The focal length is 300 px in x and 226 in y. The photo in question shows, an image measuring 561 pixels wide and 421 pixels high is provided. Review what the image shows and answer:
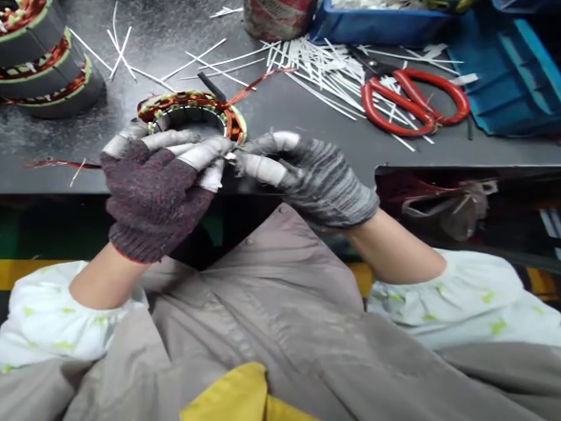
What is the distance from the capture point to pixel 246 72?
0.360 m

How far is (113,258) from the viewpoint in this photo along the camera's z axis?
0.249 meters

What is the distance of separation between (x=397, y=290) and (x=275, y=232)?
230mm

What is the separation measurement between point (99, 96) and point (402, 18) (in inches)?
14.81

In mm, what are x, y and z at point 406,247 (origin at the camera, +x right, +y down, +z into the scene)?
(103, 38, 319)

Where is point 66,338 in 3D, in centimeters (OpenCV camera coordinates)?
(-16.8, 13.7, 23.6)

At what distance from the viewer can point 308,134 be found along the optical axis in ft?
1.202

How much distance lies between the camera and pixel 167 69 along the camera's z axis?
336 mm

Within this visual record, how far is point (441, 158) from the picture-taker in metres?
0.398

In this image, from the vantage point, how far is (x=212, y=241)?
61.5 cm

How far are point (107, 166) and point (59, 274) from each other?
0.173 meters

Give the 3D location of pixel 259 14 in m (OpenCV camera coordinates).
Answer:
(-0.016, -0.306, 0.318)

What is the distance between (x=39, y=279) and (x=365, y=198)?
320 millimetres

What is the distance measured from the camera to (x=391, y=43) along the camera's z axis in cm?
40.0

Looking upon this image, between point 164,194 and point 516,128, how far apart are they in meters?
0.386

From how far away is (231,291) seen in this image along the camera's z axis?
1.193 feet

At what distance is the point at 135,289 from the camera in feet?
1.092

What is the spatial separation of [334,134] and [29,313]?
383 mm
